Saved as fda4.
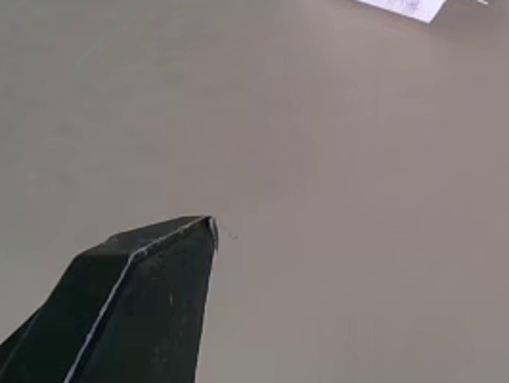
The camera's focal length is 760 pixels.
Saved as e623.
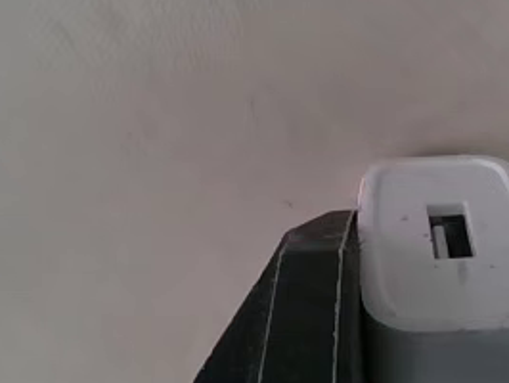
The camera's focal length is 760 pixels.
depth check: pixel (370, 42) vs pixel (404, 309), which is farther pixel (370, 42)
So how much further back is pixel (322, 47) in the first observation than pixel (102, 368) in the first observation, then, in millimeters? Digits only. 163
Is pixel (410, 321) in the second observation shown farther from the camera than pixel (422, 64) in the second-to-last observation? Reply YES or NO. NO
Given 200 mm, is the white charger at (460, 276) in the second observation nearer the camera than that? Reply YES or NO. YES
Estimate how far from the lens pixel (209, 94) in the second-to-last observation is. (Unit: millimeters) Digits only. 223
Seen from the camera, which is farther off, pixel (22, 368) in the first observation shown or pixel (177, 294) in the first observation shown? pixel (177, 294) in the first observation shown
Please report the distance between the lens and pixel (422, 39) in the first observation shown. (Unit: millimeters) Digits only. 239
